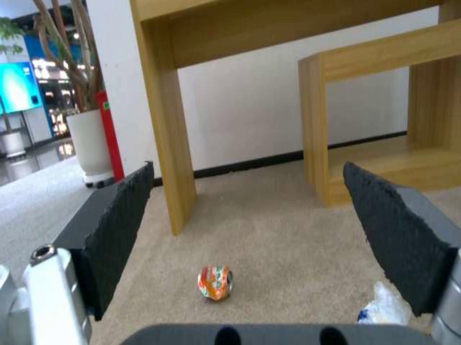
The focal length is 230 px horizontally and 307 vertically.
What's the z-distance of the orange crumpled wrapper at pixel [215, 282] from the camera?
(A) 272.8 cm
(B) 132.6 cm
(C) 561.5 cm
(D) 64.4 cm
D

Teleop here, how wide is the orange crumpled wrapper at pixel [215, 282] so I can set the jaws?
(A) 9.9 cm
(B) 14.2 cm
A

